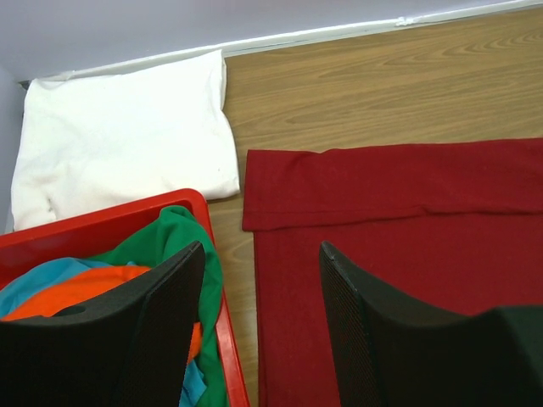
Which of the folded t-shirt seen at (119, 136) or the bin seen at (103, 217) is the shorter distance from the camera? Of the folded t-shirt seen at (119, 136) and the bin seen at (103, 217), the one in front from the camera's view is the bin.
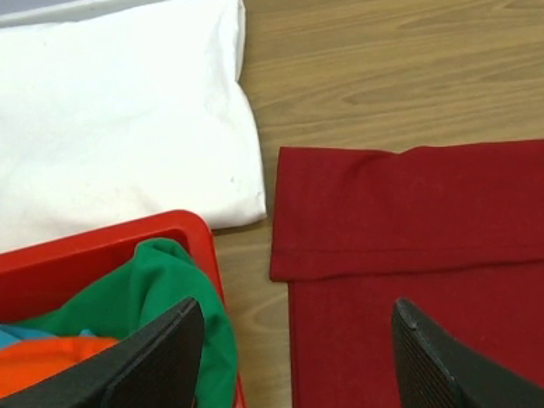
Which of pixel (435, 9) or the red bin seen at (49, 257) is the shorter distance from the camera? Of pixel (435, 9) and the red bin seen at (49, 257), the one in front from the camera's view is the red bin seen at (49, 257).
